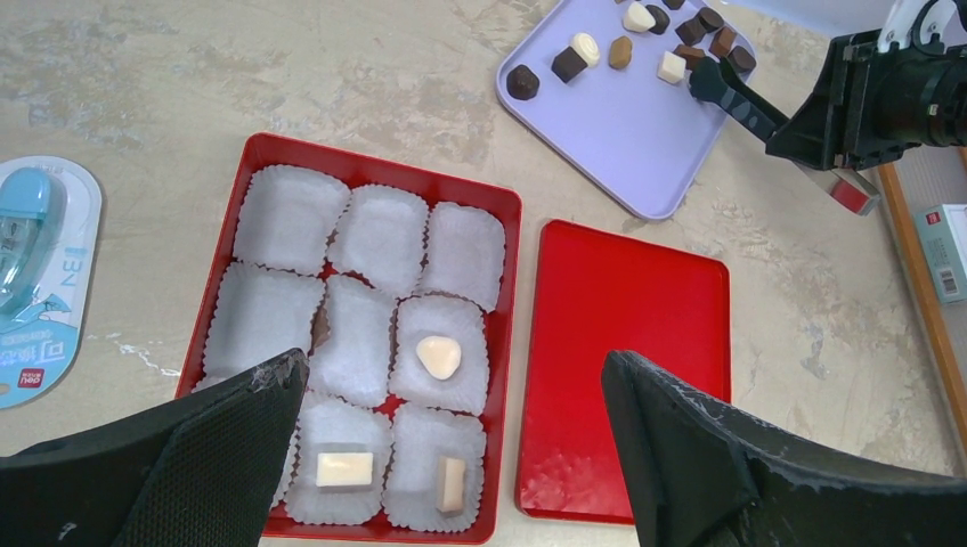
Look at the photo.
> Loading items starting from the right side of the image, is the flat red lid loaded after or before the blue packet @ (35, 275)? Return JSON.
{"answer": "before"}
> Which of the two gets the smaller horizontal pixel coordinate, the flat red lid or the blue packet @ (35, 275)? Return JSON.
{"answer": "the blue packet"}
